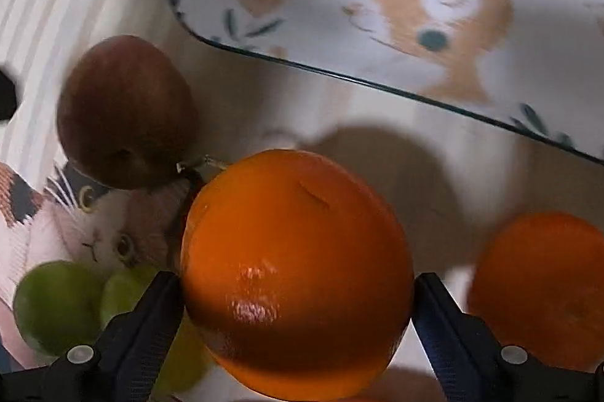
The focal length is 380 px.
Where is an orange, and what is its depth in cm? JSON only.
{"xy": [296, 260], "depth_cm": 8.9}
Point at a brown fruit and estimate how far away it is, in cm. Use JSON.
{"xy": [125, 114], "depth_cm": 13.1}
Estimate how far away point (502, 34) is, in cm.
13.5
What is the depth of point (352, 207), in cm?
9.8
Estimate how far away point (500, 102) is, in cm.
12.5
